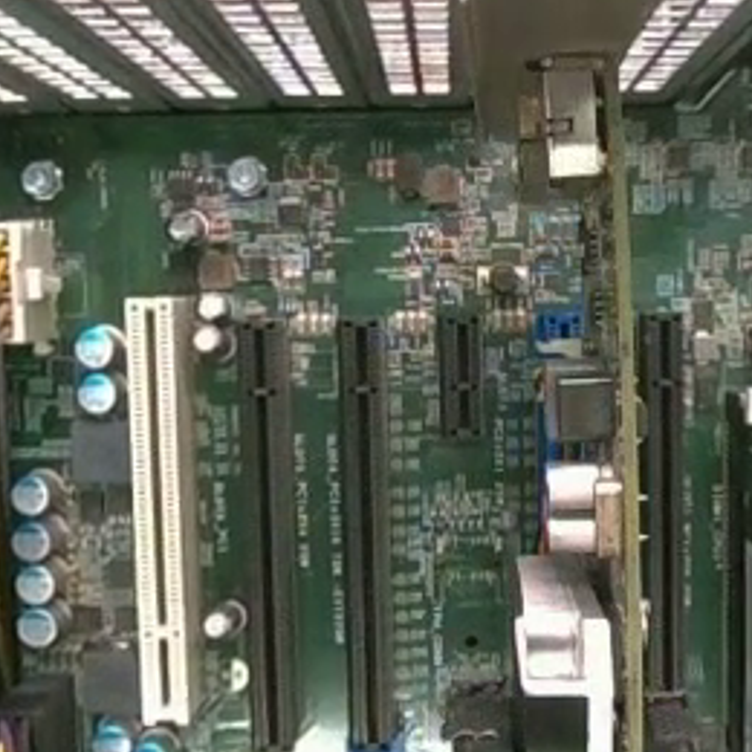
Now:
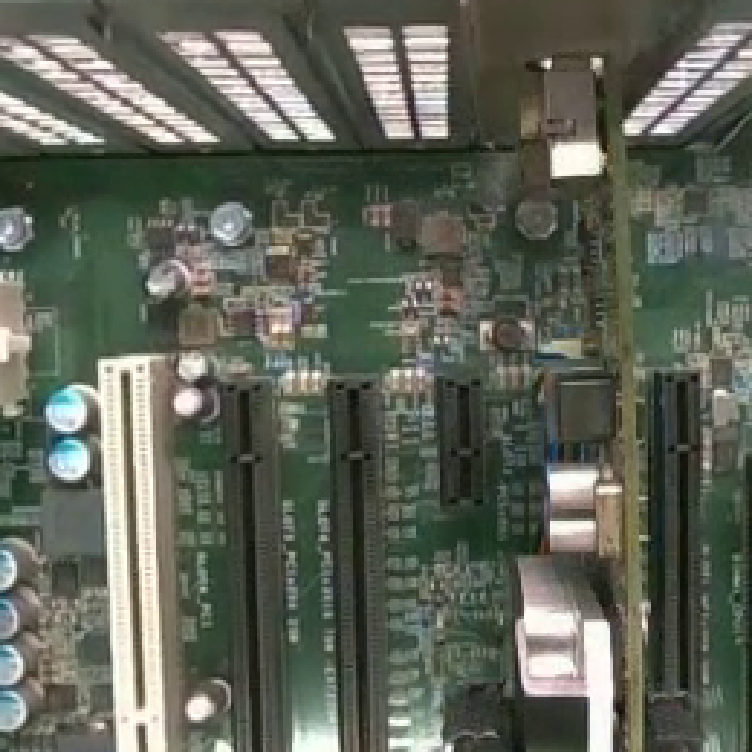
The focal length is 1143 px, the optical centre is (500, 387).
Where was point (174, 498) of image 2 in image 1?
[194, 431]
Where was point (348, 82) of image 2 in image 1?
[359, 30]
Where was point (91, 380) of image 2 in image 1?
[116, 321]
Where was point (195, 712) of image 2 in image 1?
[213, 629]
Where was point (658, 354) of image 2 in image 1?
[643, 298]
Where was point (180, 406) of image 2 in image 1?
[200, 343]
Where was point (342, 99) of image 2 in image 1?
[353, 48]
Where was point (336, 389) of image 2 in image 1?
[345, 327]
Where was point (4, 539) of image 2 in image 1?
[35, 469]
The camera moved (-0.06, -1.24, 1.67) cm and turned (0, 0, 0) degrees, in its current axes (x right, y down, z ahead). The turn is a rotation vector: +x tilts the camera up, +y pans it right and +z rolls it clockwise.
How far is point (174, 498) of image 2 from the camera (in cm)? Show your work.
Match in image 1: (194, 431)
Lens distortion: small
Corrected for the turn = (194, 431) rotated by (0, 0, 0) degrees = (194, 431)
Parallax in y = 431 - 498 = -67 px
Pixels from centre = 431 - 387 = 44 px
Depth = (focal length × move down - pixels from centre × move ahead) / parallax = (1143 × (-1.24) - 44 × 1.67) / (-67) = (-1417.32 - 73.48) / (-67) = -1490.8 / (-67) = 22.3 cm
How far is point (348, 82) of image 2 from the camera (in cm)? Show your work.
Match in image 1: (359, 30)
Lens distortion: small
Corrected for the turn = (359, 30) rotated by (0, 0, 0) degrees = (359, 30)
Parallax in y = 30 - 82 = -52 px
Pixels from centre = 30 - 387 = -357 px
Depth = (focal length × move down - pixels from centre × move ahead) / parallax = (1143 × (-1.24) - (-357) × 1.67) / (-52) = (-1417.32 - (-596.19)) / (-52) = -821.13 / (-52) = 15.8 cm
